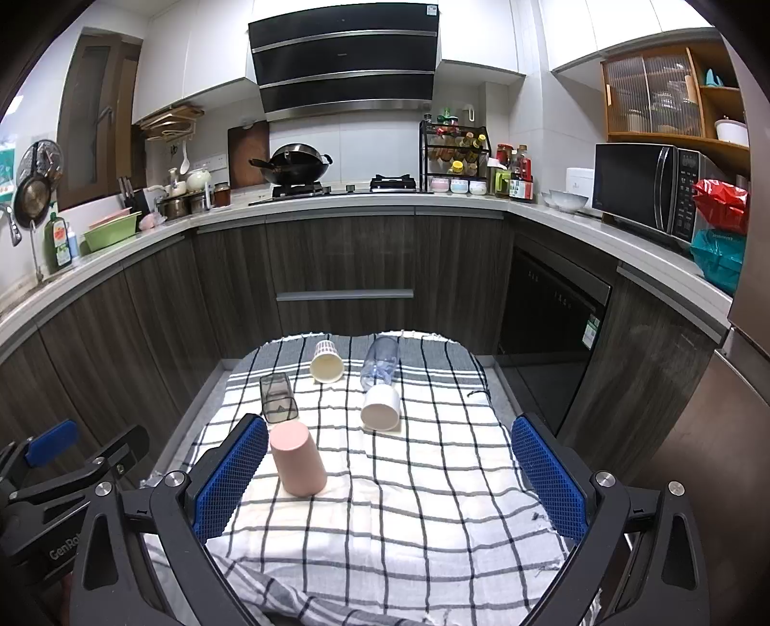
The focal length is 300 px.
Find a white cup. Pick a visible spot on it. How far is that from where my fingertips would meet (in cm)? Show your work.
Where the fingertips would meet: pixel (391, 412), depth ≈ 12.9 cm
White cup: pixel (327, 368), depth ≈ 62.5 cm
Forward = object depth − fingertip depth = 62.5 − 12.9 = 49.6 cm
Right of the fingertips ≈ -13.4 cm
Down from the fingertips ≈ 4.5 cm
Total distance = √(forward² + right² + down²) = √(49.6² + (-13.4)² + 4.5²) = 51.6 cm
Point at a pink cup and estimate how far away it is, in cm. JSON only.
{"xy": [295, 453], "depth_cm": 35.0}
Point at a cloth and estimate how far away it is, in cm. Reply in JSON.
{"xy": [426, 525], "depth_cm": 34.5}
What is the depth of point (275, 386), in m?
0.56
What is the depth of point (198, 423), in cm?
109.3
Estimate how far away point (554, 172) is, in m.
1.01
